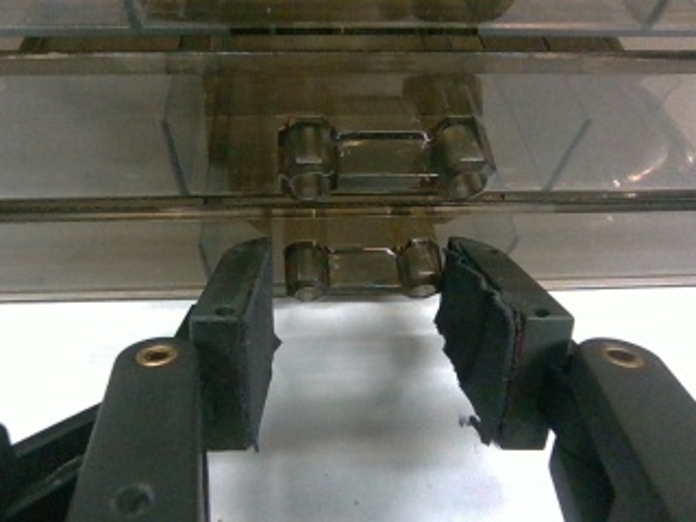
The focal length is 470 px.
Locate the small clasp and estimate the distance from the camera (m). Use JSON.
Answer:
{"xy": [359, 266], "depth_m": 0.095}

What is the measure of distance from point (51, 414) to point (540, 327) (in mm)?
103

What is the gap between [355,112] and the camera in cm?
6.8

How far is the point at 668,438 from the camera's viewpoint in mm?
54

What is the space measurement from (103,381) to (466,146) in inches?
3.76

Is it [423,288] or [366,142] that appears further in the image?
[423,288]

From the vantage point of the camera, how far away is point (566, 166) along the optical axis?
0.082m

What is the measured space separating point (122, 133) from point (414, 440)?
3.37 inches

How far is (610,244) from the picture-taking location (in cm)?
10.2

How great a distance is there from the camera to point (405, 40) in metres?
0.060

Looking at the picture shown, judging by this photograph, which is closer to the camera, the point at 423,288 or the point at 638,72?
the point at 638,72

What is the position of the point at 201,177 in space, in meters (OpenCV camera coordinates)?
(-0.024, -0.014, 0.077)

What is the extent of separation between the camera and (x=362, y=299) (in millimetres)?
125

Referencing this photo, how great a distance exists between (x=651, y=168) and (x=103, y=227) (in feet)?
0.323

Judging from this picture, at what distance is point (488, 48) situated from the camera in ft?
0.204

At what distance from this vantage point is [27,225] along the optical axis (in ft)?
0.271

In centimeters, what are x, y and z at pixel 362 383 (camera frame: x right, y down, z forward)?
(0.3, 2.9, 11.3)

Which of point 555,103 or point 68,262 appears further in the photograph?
point 68,262
